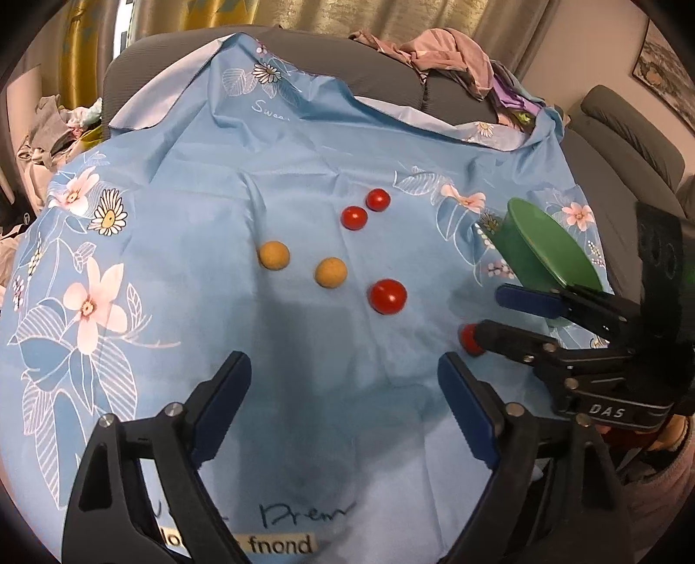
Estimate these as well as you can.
Estimate, in the real 3D scene, the distance from the tan round fruit @ (331, 271) to the green bowl @ (546, 243). Reply in plain English.
=> Somewhere around 38.4 centimetres.
Camera distance of the tan round fruit @ (331, 271)? Reply in plain English.
=> Around 22.4 centimetres.
The tan round fruit @ (331, 271): how wide? Reply in plain English.
=> Close to 2.6 centimetres.
From the camera's point of view, is the light-blue cloth or the green bowl farther away? Reply in plain English.
=> That would be the green bowl.
